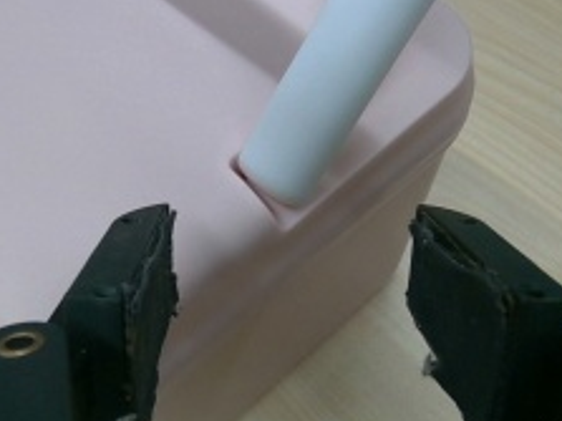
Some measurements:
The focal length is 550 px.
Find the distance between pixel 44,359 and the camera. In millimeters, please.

61 millimeters

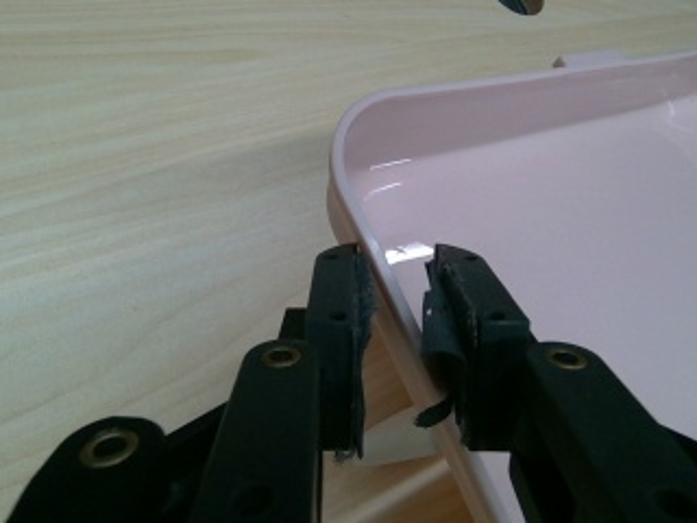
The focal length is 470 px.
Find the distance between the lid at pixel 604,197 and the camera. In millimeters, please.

188 millimeters

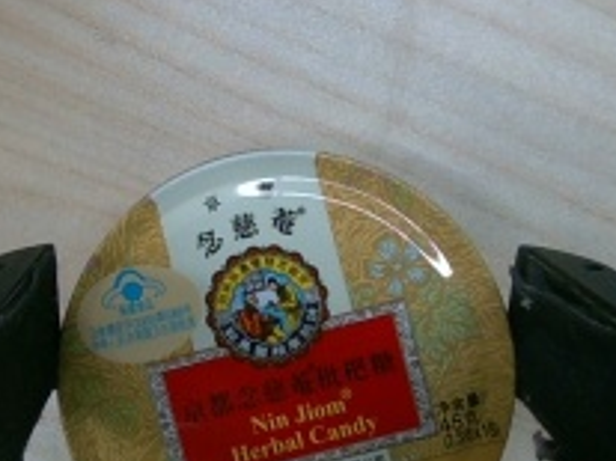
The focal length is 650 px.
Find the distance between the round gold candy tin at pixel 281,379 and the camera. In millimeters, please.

98 millimeters

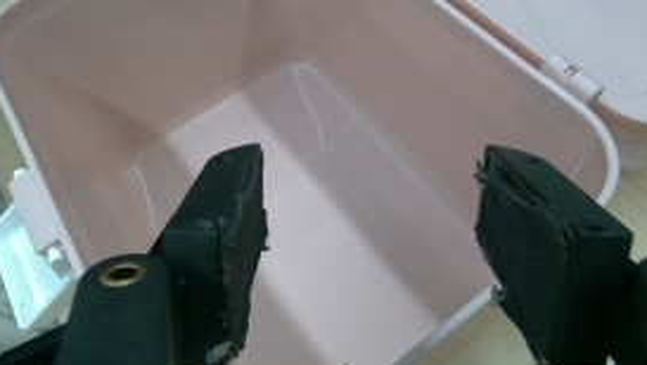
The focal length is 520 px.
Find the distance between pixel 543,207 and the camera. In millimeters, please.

77 millimeters

